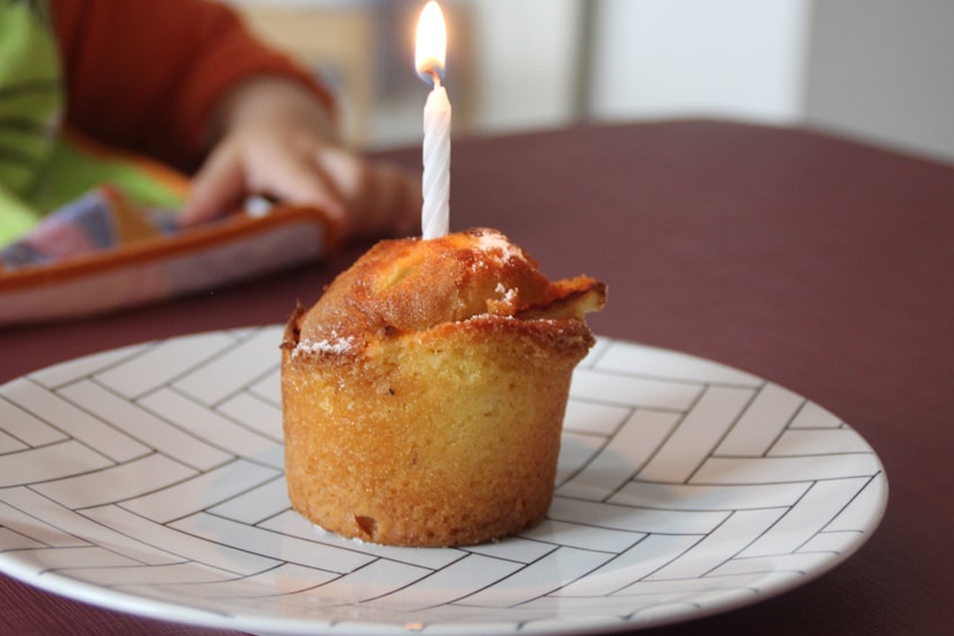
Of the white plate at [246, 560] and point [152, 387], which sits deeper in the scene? point [152, 387]
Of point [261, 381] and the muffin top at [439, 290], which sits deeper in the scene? point [261, 381]
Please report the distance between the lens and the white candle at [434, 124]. about 0.444 metres
